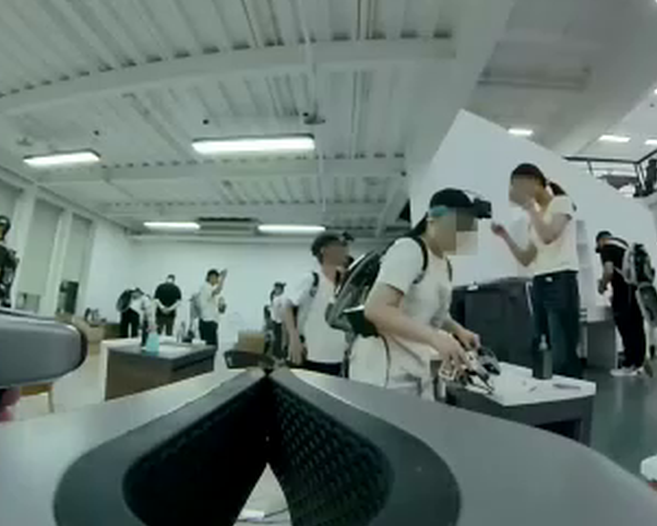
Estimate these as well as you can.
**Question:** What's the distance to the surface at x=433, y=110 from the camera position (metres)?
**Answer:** 2.61 m

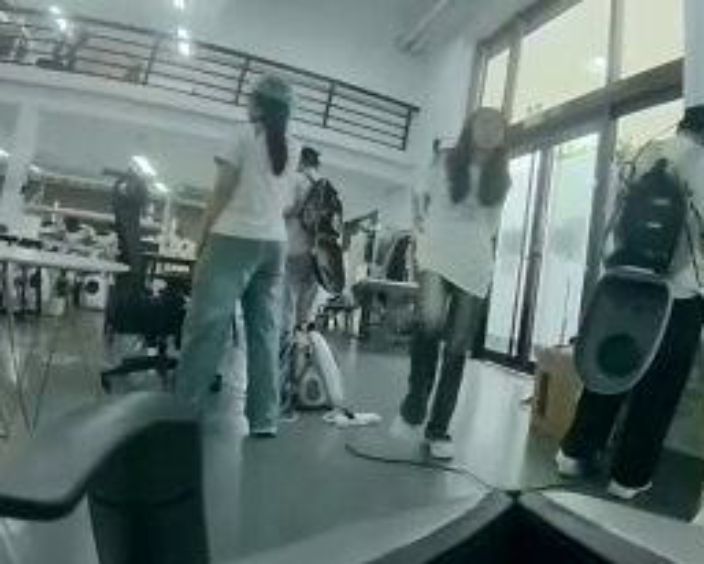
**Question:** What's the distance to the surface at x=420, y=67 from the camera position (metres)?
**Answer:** 6.14 m

